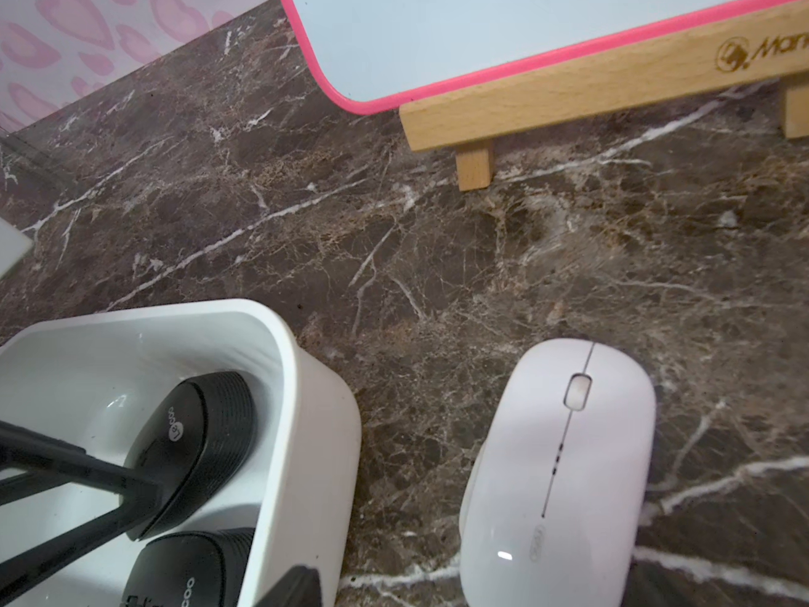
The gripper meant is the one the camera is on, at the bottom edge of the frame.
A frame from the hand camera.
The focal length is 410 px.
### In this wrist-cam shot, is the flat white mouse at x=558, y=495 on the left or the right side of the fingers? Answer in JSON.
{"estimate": "right"}

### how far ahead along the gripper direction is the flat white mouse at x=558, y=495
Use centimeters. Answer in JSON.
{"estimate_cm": 4.4}

